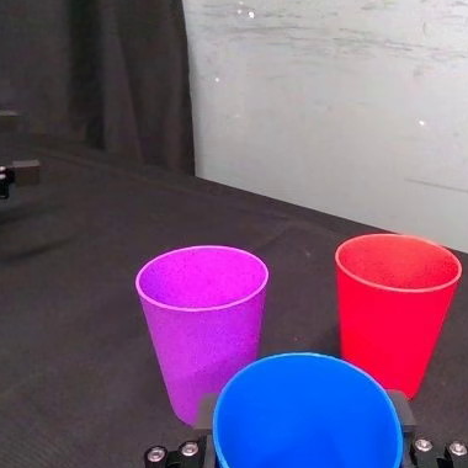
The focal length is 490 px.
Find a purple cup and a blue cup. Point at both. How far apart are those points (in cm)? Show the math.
Purple cup: at (201, 292), depth: about 27.3 cm
Blue cup: at (308, 436), depth: about 18.7 cm
Gap in the image plane: about 7.4 cm
Depth gap = 27.3 - 18.7 = 8.6 cm
Straight-line distance = sqrt(gap in the image plane^2 + depth gap^2) = sqrt(7.4^2 + 8.6^2) = 11.3 cm
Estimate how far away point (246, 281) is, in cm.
26.1
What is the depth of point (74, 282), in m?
0.389
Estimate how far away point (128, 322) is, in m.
0.341
